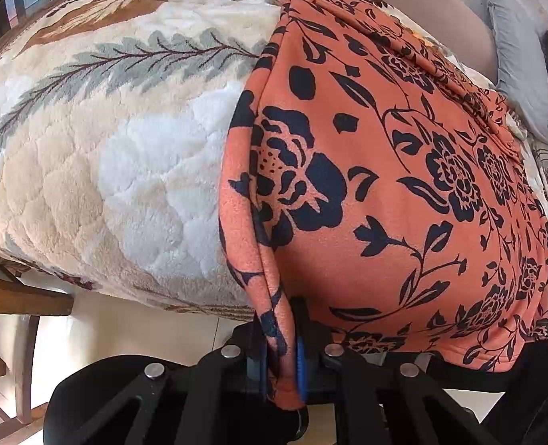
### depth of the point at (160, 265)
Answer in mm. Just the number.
104

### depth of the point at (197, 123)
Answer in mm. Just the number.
106

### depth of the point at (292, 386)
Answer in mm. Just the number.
79

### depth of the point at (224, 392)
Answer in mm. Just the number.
58

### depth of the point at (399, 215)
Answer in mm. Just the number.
118

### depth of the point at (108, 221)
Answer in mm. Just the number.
94

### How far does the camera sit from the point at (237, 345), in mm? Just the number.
77

